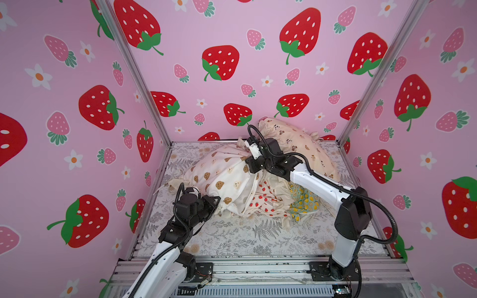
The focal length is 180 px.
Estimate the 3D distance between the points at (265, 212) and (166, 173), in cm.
63.2
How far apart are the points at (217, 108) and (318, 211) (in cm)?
78.9
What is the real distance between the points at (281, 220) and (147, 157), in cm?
81.0
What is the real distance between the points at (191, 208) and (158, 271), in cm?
18.5
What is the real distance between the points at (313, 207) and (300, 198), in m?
0.082
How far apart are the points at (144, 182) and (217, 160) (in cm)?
44.9
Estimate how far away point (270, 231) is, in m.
0.868
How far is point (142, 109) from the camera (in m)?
1.017
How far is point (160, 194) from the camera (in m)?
0.998
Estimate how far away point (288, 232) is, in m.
0.862
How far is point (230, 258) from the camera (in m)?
0.819
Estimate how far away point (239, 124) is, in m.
1.192
